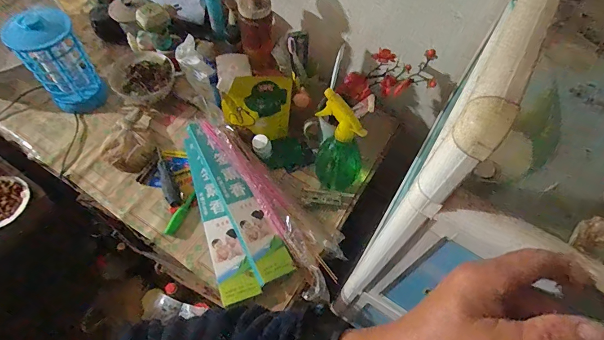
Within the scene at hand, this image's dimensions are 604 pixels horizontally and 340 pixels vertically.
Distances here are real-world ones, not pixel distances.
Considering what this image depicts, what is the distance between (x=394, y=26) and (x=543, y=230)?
0.515 m

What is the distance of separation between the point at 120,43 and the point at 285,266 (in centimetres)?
70.2

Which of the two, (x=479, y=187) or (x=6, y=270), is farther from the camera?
(x=6, y=270)

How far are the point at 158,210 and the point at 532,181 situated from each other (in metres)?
0.595

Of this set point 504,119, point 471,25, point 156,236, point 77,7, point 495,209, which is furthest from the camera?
point 77,7

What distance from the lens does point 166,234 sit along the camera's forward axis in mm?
640

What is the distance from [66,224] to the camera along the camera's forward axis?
1115 mm

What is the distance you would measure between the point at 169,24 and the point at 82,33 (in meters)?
0.272

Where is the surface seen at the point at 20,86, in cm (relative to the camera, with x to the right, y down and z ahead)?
(-61.1, -18.2, 77.1)

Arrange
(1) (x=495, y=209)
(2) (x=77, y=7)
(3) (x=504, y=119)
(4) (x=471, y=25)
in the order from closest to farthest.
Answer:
1. (3) (x=504, y=119)
2. (1) (x=495, y=209)
3. (4) (x=471, y=25)
4. (2) (x=77, y=7)

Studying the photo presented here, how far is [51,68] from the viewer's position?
27.35 inches

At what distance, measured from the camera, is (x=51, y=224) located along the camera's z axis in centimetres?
107.3

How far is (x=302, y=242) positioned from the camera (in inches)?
24.34

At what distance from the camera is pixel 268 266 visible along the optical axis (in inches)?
23.28

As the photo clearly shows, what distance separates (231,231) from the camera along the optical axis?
2.067ft

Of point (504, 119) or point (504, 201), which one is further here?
point (504, 201)

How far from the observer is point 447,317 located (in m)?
0.213

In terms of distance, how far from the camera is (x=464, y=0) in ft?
1.826

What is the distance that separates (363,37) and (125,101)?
1.695 feet

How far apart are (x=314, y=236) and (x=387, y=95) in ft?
0.989

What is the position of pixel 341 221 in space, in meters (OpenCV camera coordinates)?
(0.075, 0.097, 0.670)

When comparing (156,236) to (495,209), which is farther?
(156,236)

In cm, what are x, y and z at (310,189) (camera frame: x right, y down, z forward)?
(1.6, 3.7, 68.6)
